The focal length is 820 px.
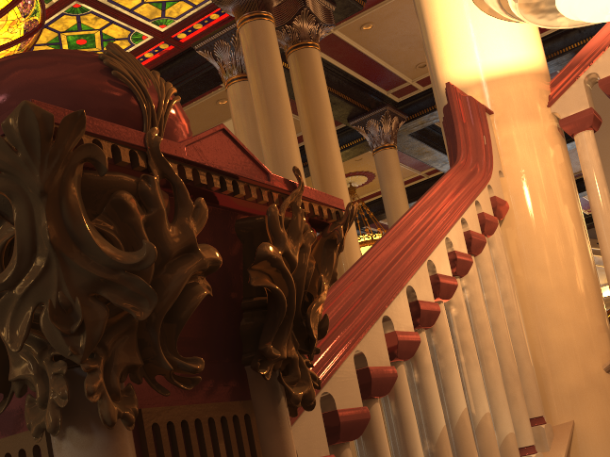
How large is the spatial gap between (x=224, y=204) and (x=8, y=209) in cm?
25

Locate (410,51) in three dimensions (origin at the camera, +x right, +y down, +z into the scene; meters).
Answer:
(1.38, -2.31, 11.36)

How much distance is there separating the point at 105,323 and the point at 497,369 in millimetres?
1431

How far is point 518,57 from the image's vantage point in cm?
248

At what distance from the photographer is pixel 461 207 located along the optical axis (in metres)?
1.99

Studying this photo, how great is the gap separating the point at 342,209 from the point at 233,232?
189 millimetres

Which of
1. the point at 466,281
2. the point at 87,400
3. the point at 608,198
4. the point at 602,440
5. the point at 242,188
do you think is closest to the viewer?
the point at 87,400

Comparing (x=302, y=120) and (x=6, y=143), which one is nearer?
(x=6, y=143)

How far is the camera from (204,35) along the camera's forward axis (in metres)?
9.86

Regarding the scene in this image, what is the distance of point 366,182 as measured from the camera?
52.6 ft

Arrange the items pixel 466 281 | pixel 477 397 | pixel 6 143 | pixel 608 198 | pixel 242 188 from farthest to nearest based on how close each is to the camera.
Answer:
pixel 608 198 > pixel 466 281 > pixel 477 397 > pixel 242 188 > pixel 6 143

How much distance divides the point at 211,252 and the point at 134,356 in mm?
126

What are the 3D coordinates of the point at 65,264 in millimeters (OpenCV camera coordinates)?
(-194, 30, 677)

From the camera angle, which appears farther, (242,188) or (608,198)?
(608,198)

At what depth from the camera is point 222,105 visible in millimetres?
11735

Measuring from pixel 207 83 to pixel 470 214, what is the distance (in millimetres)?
8688

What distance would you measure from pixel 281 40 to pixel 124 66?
830 centimetres

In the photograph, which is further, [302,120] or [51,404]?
[302,120]

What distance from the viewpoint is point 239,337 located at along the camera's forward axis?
0.92 m

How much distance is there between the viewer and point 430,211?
1916mm

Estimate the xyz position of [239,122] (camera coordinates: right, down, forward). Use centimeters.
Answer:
(-71, -111, 916)

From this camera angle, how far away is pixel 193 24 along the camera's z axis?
31.7 feet

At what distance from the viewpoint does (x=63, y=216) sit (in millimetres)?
673
